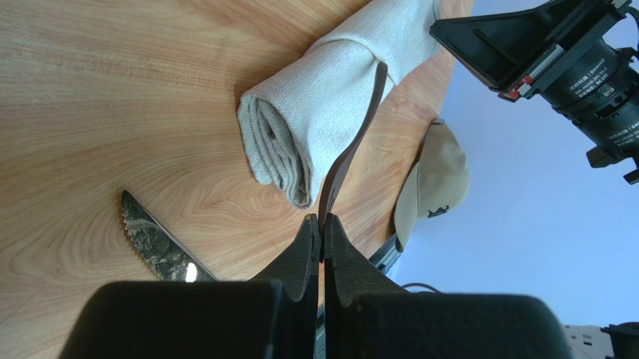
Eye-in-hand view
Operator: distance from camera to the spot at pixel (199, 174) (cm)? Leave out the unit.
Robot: 15.4
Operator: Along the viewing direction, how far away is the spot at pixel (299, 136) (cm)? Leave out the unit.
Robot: 16.4
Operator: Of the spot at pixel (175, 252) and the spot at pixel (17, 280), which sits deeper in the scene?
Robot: spot at pixel (175, 252)
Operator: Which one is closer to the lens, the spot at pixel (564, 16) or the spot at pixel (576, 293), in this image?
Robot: spot at pixel (564, 16)
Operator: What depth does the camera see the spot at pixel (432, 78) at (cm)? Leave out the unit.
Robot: 54.0
